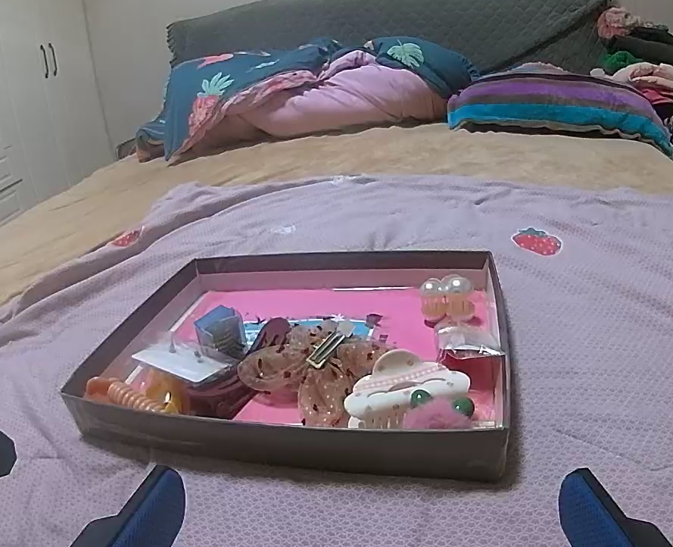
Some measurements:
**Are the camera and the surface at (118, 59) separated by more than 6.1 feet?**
Yep

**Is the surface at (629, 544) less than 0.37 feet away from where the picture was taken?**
Yep

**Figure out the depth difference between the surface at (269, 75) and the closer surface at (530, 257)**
2.9 feet

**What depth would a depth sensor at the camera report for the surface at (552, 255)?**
1.5 feet

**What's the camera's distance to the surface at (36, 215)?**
4.0 feet

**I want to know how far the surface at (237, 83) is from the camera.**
4.4 feet

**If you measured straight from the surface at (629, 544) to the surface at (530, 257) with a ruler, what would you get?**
1.4 feet

